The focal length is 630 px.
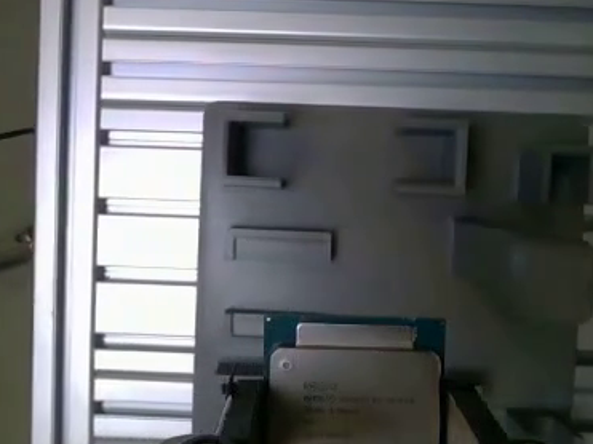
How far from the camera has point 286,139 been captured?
0.357 meters

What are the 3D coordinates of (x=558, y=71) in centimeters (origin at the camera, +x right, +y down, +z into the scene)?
(15.0, -8.6, 35.6)

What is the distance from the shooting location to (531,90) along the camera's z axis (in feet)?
1.172

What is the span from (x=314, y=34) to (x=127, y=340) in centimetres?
20.9

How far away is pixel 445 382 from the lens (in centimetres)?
15.9

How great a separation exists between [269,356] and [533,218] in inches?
9.62

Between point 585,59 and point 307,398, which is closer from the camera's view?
point 307,398

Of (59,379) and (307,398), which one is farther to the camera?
(59,379)

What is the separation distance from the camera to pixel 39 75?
1.191 feet

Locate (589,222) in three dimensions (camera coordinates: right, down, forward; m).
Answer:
(0.169, 0.000, 0.361)

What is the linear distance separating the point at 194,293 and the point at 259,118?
0.374 ft

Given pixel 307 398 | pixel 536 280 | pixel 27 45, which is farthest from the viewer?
pixel 27 45

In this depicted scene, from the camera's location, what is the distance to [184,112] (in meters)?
0.364

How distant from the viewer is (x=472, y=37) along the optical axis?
14.04 inches

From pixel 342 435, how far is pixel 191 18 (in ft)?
0.903

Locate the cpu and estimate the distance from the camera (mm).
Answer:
(354, 433), 156 mm

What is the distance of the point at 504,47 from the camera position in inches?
14.04

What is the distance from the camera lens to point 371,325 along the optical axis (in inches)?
6.32
